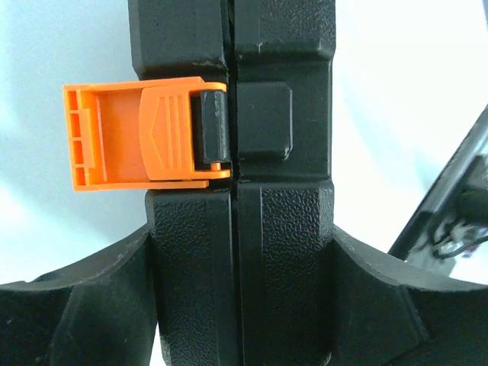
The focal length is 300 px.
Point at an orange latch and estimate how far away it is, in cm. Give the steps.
Pixel: (130, 137)
Opposite edges: (144, 80), (151, 188)
Size in the image = sqrt((151 - 144)^2 + (188 - 80)^2) = 108 px
True size: about 3.7 cm
Depth = focal length * true size / size in the image = 300 * 3.7 / 108 = 10.3 cm
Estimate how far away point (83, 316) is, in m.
0.066
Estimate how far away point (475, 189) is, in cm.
45.9
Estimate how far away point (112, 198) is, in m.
0.197
